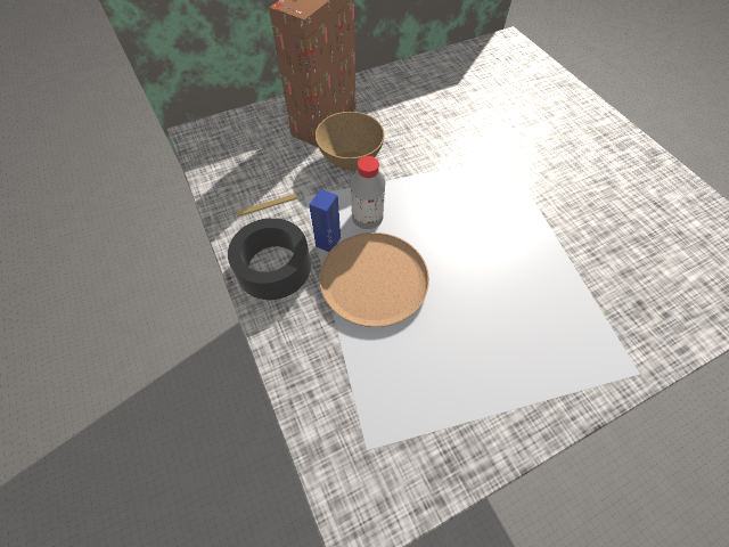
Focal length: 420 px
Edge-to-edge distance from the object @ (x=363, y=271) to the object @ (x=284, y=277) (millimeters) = 17
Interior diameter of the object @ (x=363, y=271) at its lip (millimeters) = 156
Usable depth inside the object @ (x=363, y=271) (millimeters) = 9
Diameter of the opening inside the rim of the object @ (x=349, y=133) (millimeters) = 111
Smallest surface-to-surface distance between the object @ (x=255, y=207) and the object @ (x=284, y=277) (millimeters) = 60
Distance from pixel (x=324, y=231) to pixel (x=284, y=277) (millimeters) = 91
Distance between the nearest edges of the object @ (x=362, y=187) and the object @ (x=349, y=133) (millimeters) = 47
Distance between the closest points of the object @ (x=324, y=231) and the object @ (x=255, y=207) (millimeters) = 87
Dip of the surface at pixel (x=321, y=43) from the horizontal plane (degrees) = 90
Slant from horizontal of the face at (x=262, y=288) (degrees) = 89
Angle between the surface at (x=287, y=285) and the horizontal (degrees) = 90
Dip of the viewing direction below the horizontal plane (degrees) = 59
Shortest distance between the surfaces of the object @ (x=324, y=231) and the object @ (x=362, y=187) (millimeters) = 34
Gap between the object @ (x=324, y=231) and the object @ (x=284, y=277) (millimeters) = 16
